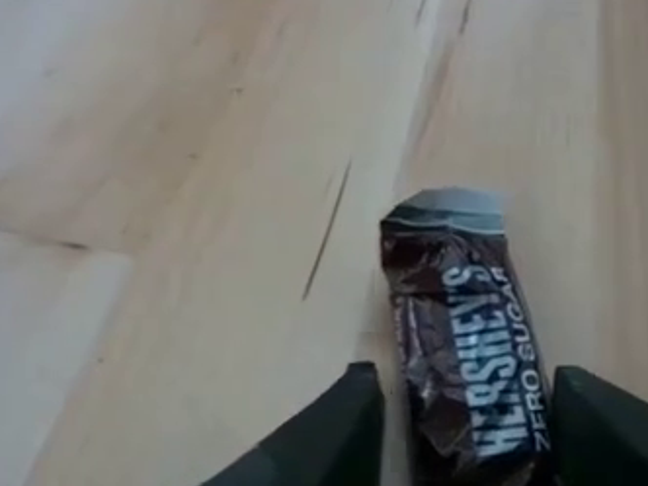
Query: How far away from the viewer does the dark brown candy bar at pixel (469, 365) sit?
Result: about 0.093 m
Query: left/right + up/down from the gripper's centerline to the dark brown candy bar at pixel (469, 365)
Result: 0.002 m left and 0.012 m up
